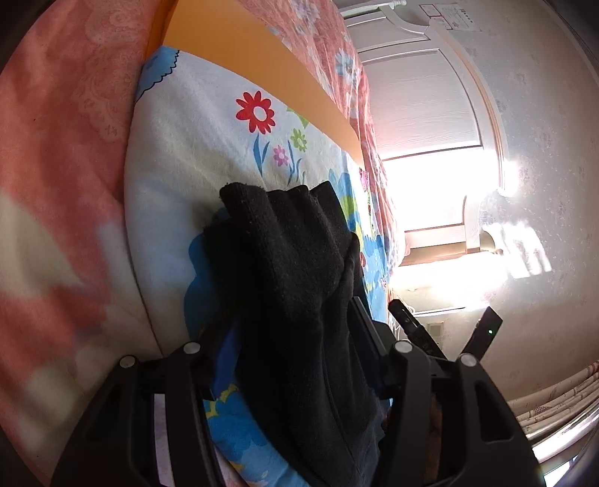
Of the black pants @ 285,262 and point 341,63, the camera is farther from point 341,63.
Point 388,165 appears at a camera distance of 89.3 centimetres.
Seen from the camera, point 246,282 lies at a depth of 10.8 centimetres.
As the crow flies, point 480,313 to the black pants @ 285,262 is 115.9 centimetres.
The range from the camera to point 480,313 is 81.1 centimetres.
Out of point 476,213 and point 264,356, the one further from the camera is point 476,213.
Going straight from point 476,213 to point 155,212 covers 105.1 centimetres.
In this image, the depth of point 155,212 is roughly 8.2 centimetres.
